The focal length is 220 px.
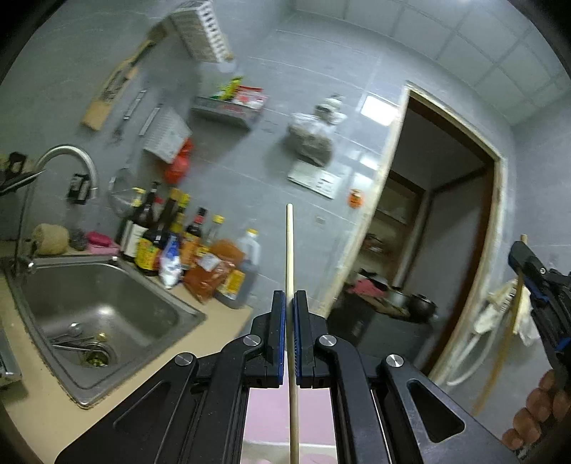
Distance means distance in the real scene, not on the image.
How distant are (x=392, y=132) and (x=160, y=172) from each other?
3.045ft

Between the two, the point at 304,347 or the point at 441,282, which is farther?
the point at 441,282

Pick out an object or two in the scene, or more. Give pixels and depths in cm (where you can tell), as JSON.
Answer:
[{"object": "steel sink", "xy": [107, 281], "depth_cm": 45.2}, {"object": "tap", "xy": [66, 148]}, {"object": "thin pale chopstick", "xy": [290, 250]}]

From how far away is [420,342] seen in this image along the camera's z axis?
1091 mm

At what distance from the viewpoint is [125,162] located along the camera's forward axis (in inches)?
20.04

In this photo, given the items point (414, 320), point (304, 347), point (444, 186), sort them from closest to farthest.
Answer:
point (304, 347)
point (414, 320)
point (444, 186)

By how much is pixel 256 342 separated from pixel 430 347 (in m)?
1.441

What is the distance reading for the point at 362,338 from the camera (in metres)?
1.069

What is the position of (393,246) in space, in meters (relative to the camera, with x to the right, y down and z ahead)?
(1.074, 0.058, 2.029)

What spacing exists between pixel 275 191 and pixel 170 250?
39.9cm

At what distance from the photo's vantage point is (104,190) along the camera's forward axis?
46.7 cm

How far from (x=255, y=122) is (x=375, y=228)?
1680 millimetres

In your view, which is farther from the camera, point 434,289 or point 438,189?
point 438,189

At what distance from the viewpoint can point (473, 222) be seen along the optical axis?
107.6cm

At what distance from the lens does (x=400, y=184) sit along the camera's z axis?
6.414 feet

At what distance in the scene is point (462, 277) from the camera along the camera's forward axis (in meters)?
1.021

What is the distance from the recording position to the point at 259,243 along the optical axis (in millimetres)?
746

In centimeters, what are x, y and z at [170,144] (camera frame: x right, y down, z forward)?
(-38.0, -31.8, 59.5)
